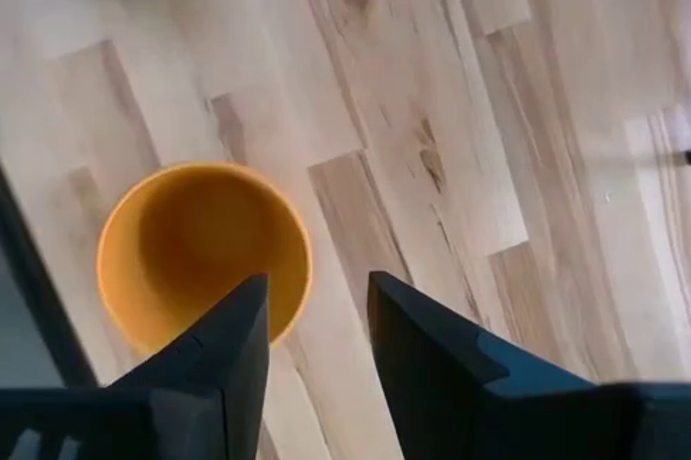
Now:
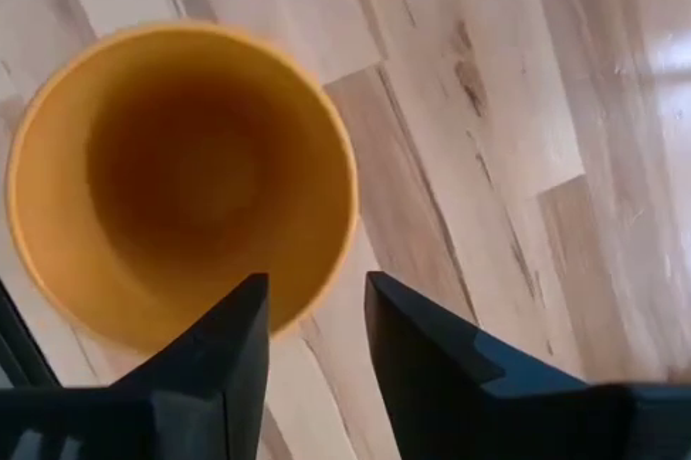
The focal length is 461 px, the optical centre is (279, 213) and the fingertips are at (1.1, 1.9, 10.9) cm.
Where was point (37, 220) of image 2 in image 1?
[111, 270]
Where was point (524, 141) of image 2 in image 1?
[477, 212]
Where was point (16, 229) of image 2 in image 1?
[99, 280]
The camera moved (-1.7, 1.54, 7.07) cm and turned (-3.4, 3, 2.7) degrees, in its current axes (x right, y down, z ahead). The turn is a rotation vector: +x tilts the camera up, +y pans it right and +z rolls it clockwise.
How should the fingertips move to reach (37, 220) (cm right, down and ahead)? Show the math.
In image 1: (111, 270)
Lens distortion: small
Corrected for the turn = (111, 270) rotated by (3.4, -3, -2.7) degrees = (87, 252)
Parallax in x = 87 - 37 = 50 px
Pixels from centre = 87 - 279 = -192 px
Depth = (focal length · move right - pixels from centre · move ahead) / parallax = (461 · (-1.7) - (-192) · 7.07) / 50 = (-783.7 - (-1357.44)) / 50 = 573.74 / 50 = 11.5 cm
Right of the camera = (x - centre x) · depth / focal length = (37 - 279) · 11.5 / 461 = -6.0 cm
Down from the camera = (y - centre y) · depth / focal length = (220 - 213) · 11.5 / 461 = 0.2 cm
Offset = (right, down, depth) - fingertips = (-6.0, 0.2, 11.5) - (1.1, 1.9, 10.9) = (-7.1, -1.7, 0.6) cm
Would the fingertips close on that exact spot? no
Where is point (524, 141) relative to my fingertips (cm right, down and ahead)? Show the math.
In image 1: (477, 212)
Lens distortion: small
Corrected for the turn = (477, 212) rotated by (3.4, -3, -2.7) degrees = (449, 176)
Parallax in x = 449 - 524 = -75 px
Pixels from centre = 449 - 279 = 170 px
Depth = (focal length · move right - pixels from centre · move ahead) / parallax = (461 · (-1.7) - 170 · 7.07) / (-75) = (-783.7 - 1201.9) / (-75) = -1985.6 / (-75) = 26.5 cm
Right of the camera = (x - centre x) · depth / focal length = (524 - 279) · 26.5 / 461 = 14.1 cm
Down from the camera = (y - centre y) · depth / focal length = (141 - 213) · 26.5 / 461 = -4.1 cm
Offset = (right, down, depth) - fingertips = (14.1, -4.1, 26.5) - (1.1, 1.9, 10.9) = (13.0, -6.0, 15.6) cm
Would the fingertips close on that exact spot? no
